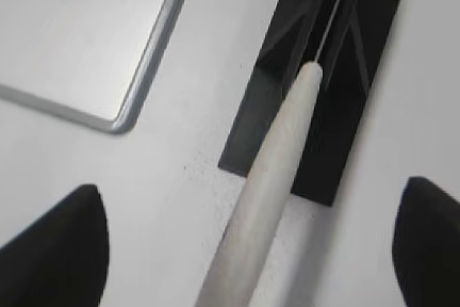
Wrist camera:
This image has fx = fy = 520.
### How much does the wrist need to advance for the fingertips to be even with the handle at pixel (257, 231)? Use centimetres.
About 5.5 cm.

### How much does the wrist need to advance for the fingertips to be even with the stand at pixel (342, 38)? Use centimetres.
About 11.7 cm.

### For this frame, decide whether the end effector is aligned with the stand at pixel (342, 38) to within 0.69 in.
No.

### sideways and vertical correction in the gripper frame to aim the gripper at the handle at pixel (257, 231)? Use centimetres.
0.2 cm right; 4.4 cm down.

